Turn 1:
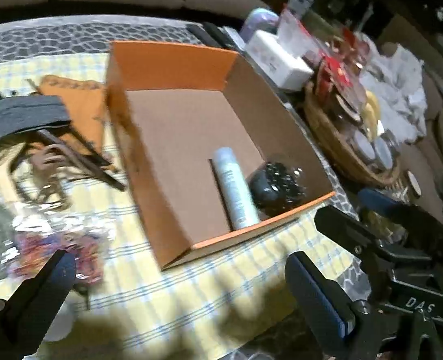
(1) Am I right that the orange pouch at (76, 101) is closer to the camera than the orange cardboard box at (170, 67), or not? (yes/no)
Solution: Yes
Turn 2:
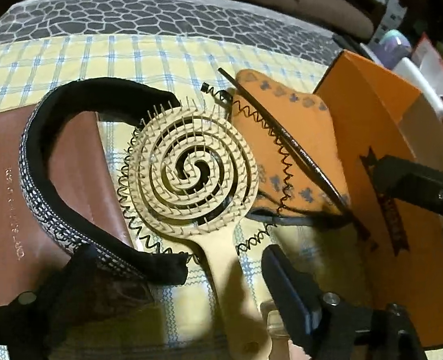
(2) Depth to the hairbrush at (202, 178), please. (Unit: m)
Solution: 0.17
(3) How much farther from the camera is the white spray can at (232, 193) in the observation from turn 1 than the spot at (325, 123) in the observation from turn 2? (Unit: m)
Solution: 0.10
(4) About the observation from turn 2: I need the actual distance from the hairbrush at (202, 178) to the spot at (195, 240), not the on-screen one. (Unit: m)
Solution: 0.04
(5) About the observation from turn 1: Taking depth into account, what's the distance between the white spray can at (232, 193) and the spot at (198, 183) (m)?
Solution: 0.05
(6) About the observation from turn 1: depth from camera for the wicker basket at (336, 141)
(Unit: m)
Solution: 0.49
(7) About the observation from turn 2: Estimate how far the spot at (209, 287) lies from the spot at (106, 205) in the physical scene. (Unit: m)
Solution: 0.09
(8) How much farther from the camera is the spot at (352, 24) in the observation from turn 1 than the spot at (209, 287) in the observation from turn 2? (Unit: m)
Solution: 2.20
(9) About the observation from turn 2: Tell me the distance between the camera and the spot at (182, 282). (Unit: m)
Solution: 0.14
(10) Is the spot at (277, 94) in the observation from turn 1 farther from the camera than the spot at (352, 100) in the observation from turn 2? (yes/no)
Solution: Yes
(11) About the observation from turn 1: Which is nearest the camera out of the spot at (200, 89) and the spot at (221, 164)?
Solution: spot at (221, 164)
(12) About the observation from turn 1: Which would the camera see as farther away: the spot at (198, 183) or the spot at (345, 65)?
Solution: spot at (345, 65)
